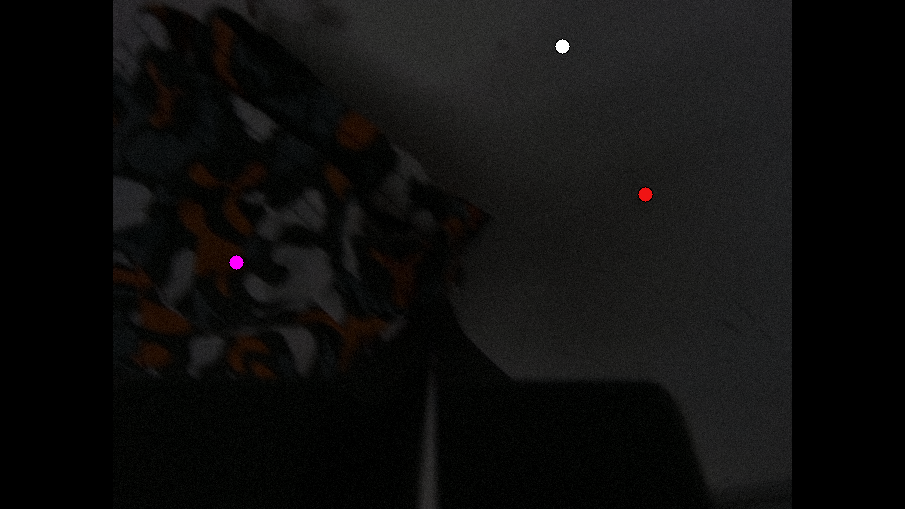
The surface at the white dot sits 16.6 cm from the camera.
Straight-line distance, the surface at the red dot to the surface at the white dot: 7.5 cm.
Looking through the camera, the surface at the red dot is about 18.8 cm away.
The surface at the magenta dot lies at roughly 16.5 cm from the camera.
